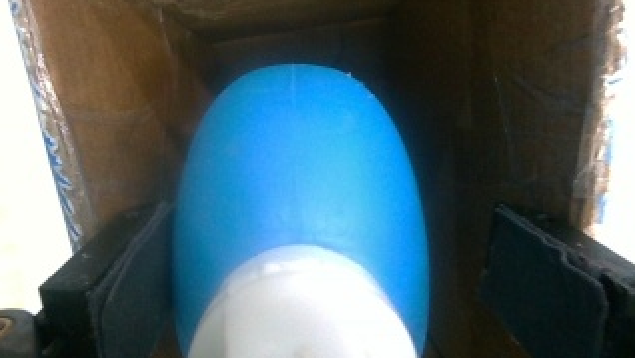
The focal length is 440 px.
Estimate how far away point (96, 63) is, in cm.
9.5
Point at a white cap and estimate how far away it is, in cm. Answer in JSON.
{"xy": [304, 349], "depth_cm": 5.1}
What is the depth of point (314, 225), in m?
0.070
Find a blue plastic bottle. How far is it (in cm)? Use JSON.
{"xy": [304, 197], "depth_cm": 7.2}
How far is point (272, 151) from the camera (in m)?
0.075
